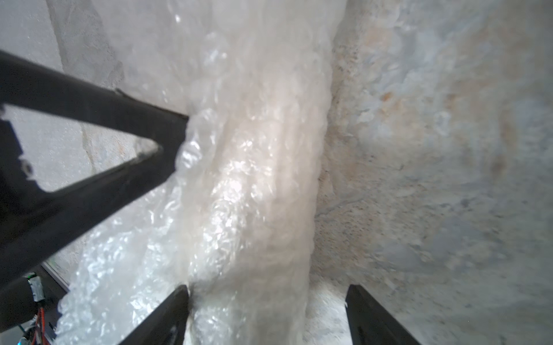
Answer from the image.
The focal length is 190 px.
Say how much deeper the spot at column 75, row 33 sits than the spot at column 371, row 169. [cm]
13.4 cm

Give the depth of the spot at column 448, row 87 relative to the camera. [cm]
9.0 cm

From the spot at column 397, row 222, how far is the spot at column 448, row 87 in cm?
6.4 cm

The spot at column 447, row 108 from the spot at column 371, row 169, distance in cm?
4.1 cm

